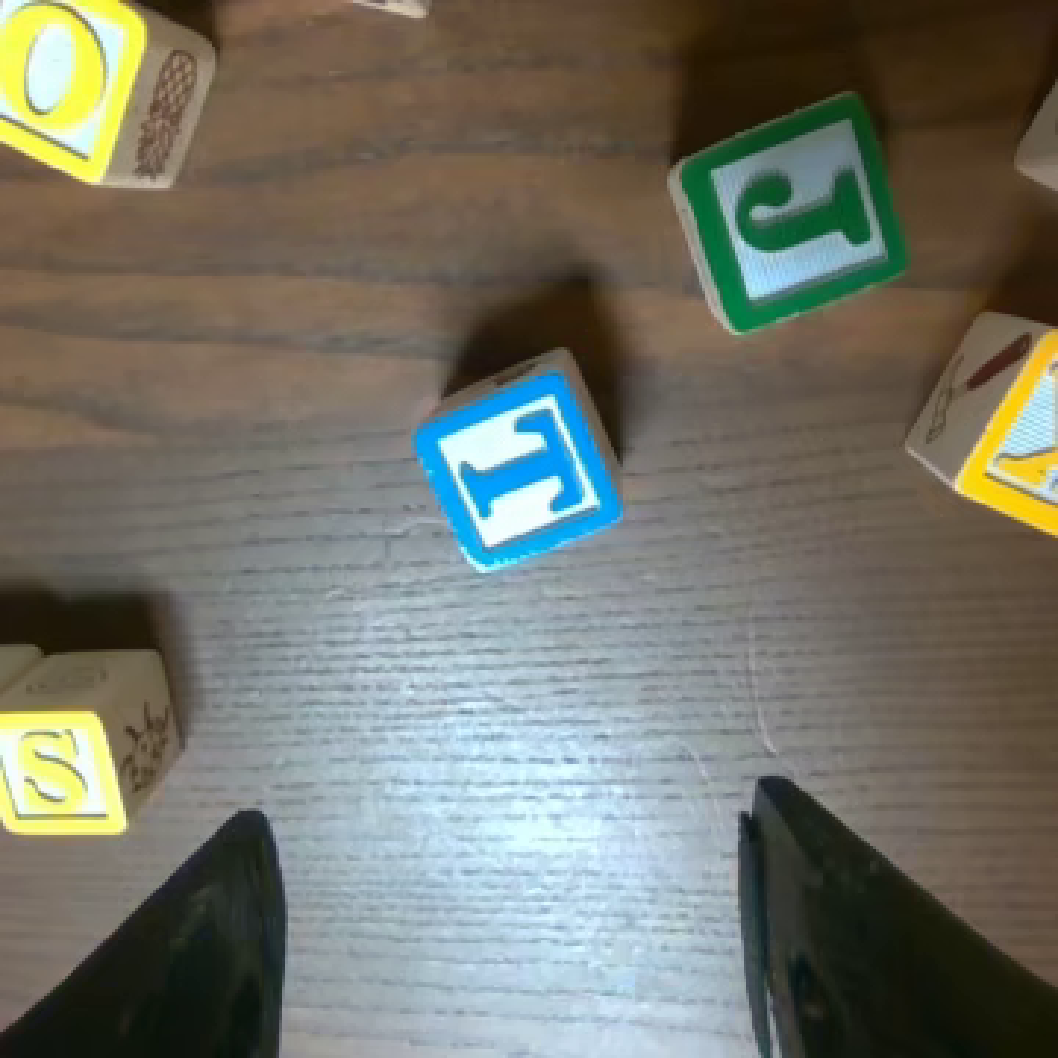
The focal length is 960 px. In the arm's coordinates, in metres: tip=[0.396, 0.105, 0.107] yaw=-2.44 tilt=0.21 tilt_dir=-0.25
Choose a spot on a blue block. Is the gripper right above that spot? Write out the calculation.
Blue block: at (509, 451)
Going straight down, the gripper lands at: (553, 550)
Gap right in the image ≈ -0.007 m
Gap up in the image ≈ 0.028 m
Image right, in the arm's axes = (cos(yaw), sin(yaw)) = (cos(-2.44), sin(-2.44)) = (-0.764, -0.645)
Image up, in the arm's axes = (-sin(yaw), cos(yaw)) = (0.645, -0.764)
Move = gap right × image right + gap up × image up = -0.007 × (-0.764, -0.645) + 0.028 × (0.645, -0.764) = (0.023, -0.017) m
Target = tip + move = (0.396, 0.105) + (0.023, -0.017) = (0.419, 0.088) m
Distance to move = √(0.023² + (-0.017)²) = 0.029 m
Lined up (within 0.02 m)? 0.029 ≥ 0.02, so no
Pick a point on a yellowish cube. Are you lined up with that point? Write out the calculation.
Yellowish cube: at (1053, 430)
Going straight down, the gripper lands at: (553, 550)
Gap right in the image ≈ 0.084 m
Gap up in the image ≈ 0.033 m
Image right, in the arm's axes = (cos(yaw), sin(yaw)) = (cos(-2.44), sin(-2.44)) = (-0.764, -0.645)
Image up, in the arm's axes = (-sin(yaw), cos(yaw)) = (0.645, -0.764)
Move = gap right × image right + gap up × image up = 0.084 × (-0.764, -0.645) + 0.033 × (0.645, -0.764) = (-0.043, -0.079) m
Target = tip + move = (0.396, 0.105) + (-0.043, -0.079) = (0.353, 0.026) m
Distance to move = √((-0.043)² + (-0.079)²) = 0.090 m
Lined up (within 0.02 m)? 0.090 ≥ 0.02, so no
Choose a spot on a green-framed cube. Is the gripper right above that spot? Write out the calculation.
Green-framed cube: at (783, 192)
Going straight down, the gripper lands at: (553, 550)
Gap right in the image ≈ 0.037 m
Gap up in the image ≈ 0.071 m
Image right, in the arm's axes = (cos(yaw), sin(yaw)) = (cos(-2.44), sin(-2.44)) = (-0.764, -0.645)
Image up, in the arm's axes = (-sin(yaw), cos(yaw)) = (0.645, -0.764)
Move = gap right × image right + gap up × image up = 0.037 × (-0.764, -0.645) + 0.071 × (0.645, -0.764) = (0.018, -0.078) m
Target = tip + move = (0.396, 0.105) + (0.018, -0.078) = (0.414, 0.027) m
Distance to move = √(0.018² + (-0.078)²) = 0.080 m
Lined up (within 0.02 m)? 0.080 ≥ 0.02, so no
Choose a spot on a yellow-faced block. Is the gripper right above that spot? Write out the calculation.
Yellow-faced block: at (45, 747)
Going straight down, the gripper lands at: (553, 550)
Gap right in the image ≈ -0.104 m
Gap up in the image ≈ -0.040 m
Image right, in the arm's axes = (cos(yaw), sin(yaw)) = (cos(-2.44), sin(-2.44)) = (-0.764, -0.645)
Image up, in the arm's axes = (-sin(yaw), cos(yaw)) = (0.645, -0.764)
Move = gap right × image right + gap up × image up = -0.104 × (-0.764, -0.645) + (-0.040) × (0.645, -0.764) = (0.054, 0.098) m
Target = tip + move = (0.396, 0.105) + (0.054, 0.098) = (0.450, 0.203) m
Distance to move = √(0.054² + 0.098²) = 0.112 m
Lined up (within 0.02 m)? 0.112 ≥ 0.02, so no
